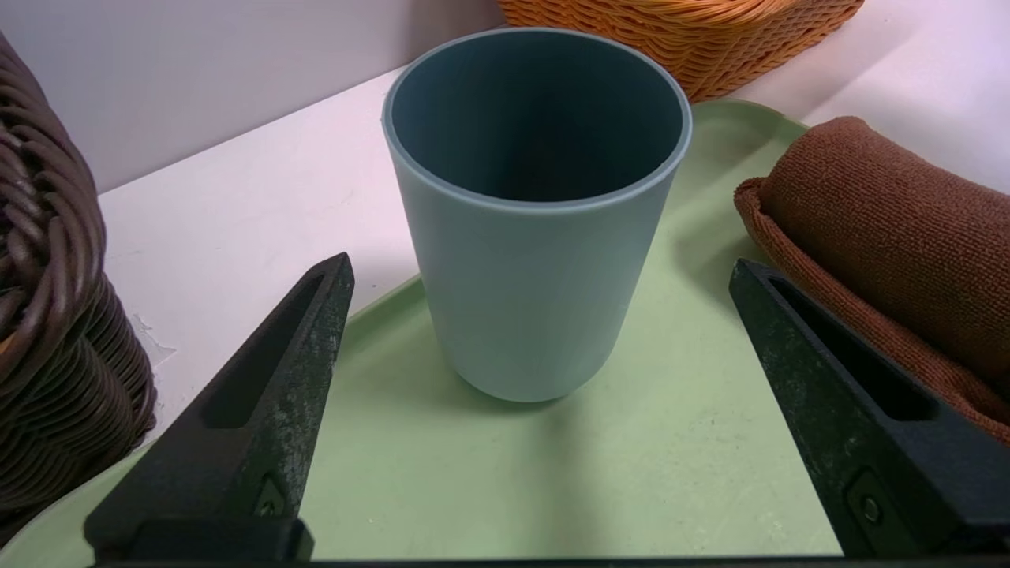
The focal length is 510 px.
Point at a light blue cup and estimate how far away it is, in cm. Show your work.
Pixel: (538, 115)
Edges: (449, 360), (570, 32)
Size in pixels = √((570 - 449)² + (360 - 32)²) = 350 px
Real size ≈ 10.7 cm
Distance from the camera = focal length × real size / size in pixels = 510 × 10.7 / 350 = 15.6 cm
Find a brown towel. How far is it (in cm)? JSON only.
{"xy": [881, 231], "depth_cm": 16.7}
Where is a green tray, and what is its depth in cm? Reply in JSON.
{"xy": [647, 468], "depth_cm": 17.2}
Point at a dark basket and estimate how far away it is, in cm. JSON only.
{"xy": [75, 368], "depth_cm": 12.4}
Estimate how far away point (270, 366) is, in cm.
8.7
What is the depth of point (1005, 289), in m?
0.149
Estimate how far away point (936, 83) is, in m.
0.317
